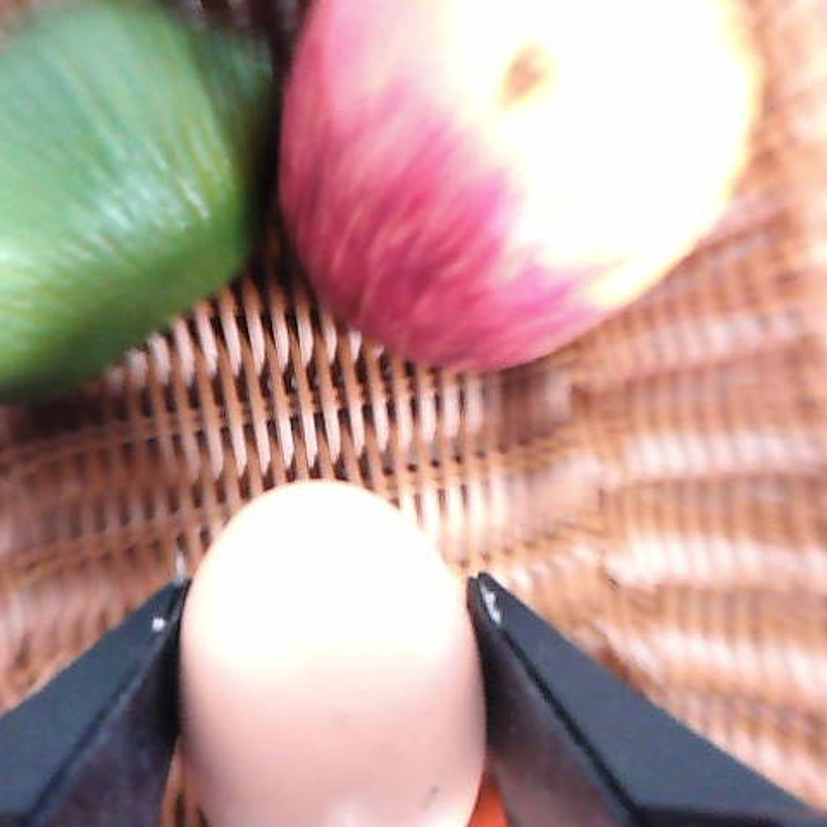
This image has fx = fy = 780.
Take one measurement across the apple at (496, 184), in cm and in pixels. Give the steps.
Real span ≈ 7.1 cm
Edge pixels: (279, 184), (733, 184)
Span in pixels = 733 − 279 = 454 px
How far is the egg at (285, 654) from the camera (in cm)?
10.6
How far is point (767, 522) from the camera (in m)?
0.145
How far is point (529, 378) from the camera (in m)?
0.178
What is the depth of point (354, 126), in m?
0.109
